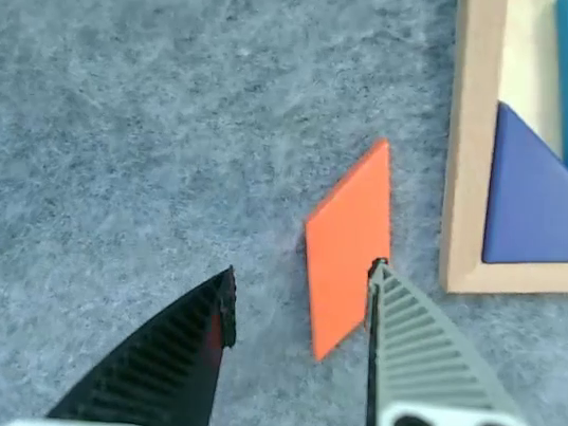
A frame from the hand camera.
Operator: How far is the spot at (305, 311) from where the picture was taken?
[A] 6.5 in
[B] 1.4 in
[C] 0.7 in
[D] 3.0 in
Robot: A
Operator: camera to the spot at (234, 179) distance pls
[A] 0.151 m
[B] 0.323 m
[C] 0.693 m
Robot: A
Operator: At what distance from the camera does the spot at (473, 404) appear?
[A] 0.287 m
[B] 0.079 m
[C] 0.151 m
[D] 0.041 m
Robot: B
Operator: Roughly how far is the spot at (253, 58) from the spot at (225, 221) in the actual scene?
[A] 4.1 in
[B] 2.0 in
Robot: B
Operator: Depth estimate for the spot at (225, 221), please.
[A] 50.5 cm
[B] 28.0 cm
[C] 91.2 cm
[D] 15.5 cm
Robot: D
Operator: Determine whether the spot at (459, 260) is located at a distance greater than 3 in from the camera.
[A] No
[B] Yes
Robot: B
